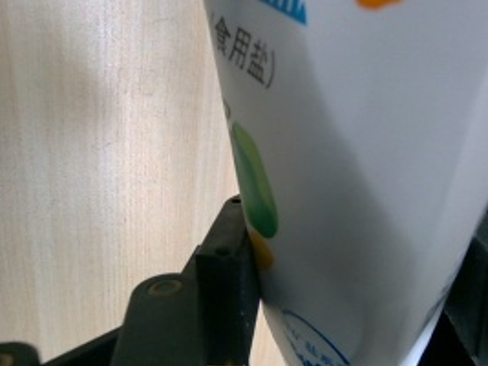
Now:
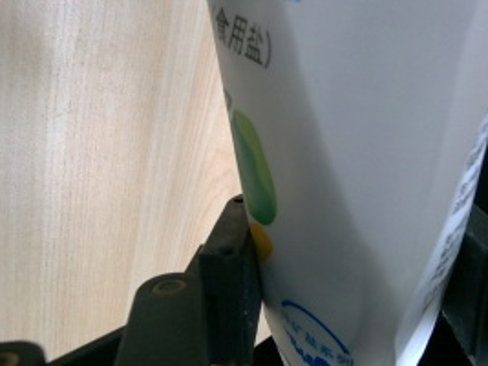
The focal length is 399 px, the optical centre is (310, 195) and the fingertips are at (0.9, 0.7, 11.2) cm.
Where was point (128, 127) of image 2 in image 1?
[174, 149]
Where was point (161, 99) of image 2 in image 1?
[203, 118]
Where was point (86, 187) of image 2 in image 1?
[140, 212]
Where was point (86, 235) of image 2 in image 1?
[143, 259]
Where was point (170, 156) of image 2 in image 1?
[217, 174]
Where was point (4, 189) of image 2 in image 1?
[64, 220]
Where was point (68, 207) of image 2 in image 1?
[124, 233]
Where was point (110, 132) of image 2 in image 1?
[157, 156]
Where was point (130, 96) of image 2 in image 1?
[174, 118]
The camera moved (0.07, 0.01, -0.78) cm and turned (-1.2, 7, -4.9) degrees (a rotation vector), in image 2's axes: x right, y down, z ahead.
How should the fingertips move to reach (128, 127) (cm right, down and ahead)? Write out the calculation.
Same point in image 1: (174, 149)
Lens distortion: small
With the camera's turn undone = (174, 149) rotated by (1.2, -7, 4.9) degrees = (122, 124)
Parallax in x = 122 − 128 = -6 px, too small to triangulate
Estimated depth ≈ 20.0 cm
Right of the camera = (x − centre x) × depth / focal length = (128 − 310) × 20.0 / 399 = -9.1 cm
Down from the camera = (y − centre y) × depth / focal length = (127 − 195) × 20.0 / 399 = -3.4 cm
From the fingertips = (right, down, depth) − fingertips = (-9.1, -3.4, 20.0) − (0.9, 0.7, 11.2) = (-10.0, -4.1, 8.8) cm
Between the fingers? no
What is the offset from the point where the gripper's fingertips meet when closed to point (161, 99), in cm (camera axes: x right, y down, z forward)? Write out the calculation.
Same point in image 1: (203, 118)
Lens distortion: small
With the camera's turn undone = (203, 118) rotated by (1.2, -7, 4.9) degrees = (156, 95)
Parallax in x = 156 − 161 = -5 px, too small to triangulate
Estimated depth ≈ 21.0 cm
Right of the camera = (x − centre x) × depth / focal length = (161 − 310) × 21.0 / 399 = -7.8 cm
Down from the camera = (y − centre y) × depth / focal length = (99 − 195) × 21.0 / 399 = -5.1 cm
From the fingertips = (right, down, depth) − fingertips = (-7.8, -5.1, 21.0) − (0.9, 0.7, 11.2) = (-8.7, -5.8, 9.8) cm
Between the fingers? no
